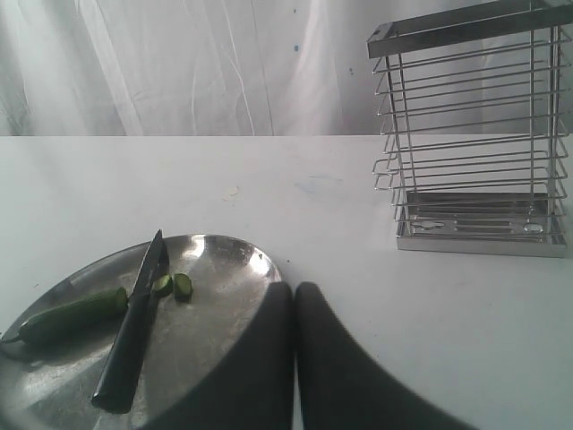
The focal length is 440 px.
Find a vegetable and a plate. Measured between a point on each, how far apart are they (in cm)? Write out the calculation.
Vegetable: pixel (50, 326), depth ≈ 40.0 cm
Plate: pixel (47, 384), depth ≈ 36.1 cm
Offset across the image ≈ 4.0 cm
Depth offset = 40.0 - 36.1 = 3.9 cm
Total distance = √(offset across the image² + depth offset²) = √(4.0² + 3.9²) = 5.6 cm
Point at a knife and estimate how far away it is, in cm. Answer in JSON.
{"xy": [114, 393], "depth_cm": 32.2}
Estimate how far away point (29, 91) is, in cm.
119.4
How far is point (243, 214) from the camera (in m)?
0.57
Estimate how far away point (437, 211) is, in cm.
47.6
